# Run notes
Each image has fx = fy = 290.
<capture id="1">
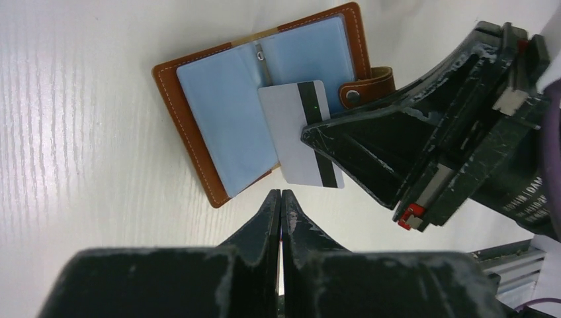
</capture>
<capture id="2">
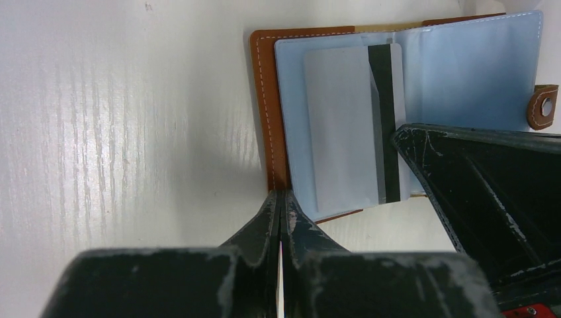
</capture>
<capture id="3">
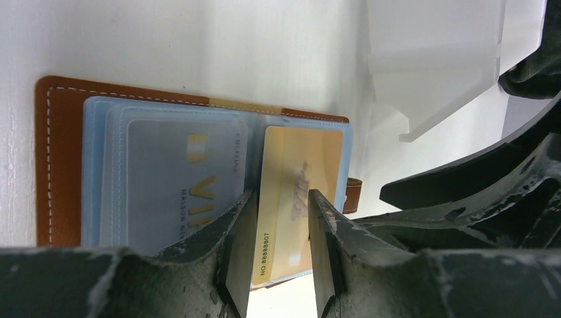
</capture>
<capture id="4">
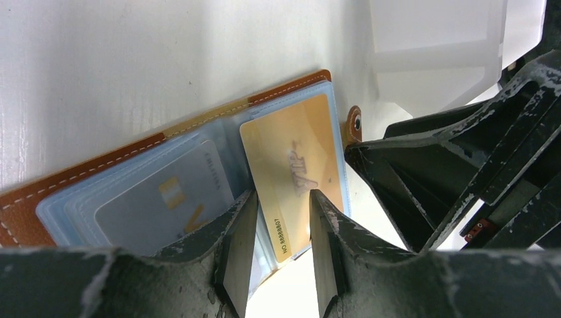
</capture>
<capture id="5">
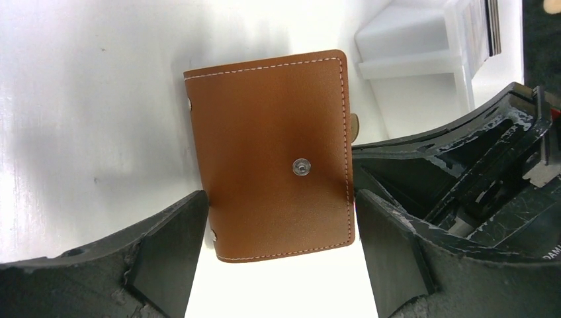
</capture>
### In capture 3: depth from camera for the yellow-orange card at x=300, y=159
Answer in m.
Around 0.154m.

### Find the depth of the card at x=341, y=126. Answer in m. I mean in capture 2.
Roughly 0.148m from the viewpoint.

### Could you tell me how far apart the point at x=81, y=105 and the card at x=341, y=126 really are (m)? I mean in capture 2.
The distance is about 0.115m.

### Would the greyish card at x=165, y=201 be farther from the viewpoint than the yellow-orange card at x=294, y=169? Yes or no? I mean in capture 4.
no

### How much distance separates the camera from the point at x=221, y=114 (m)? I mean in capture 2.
Roughly 0.132m.

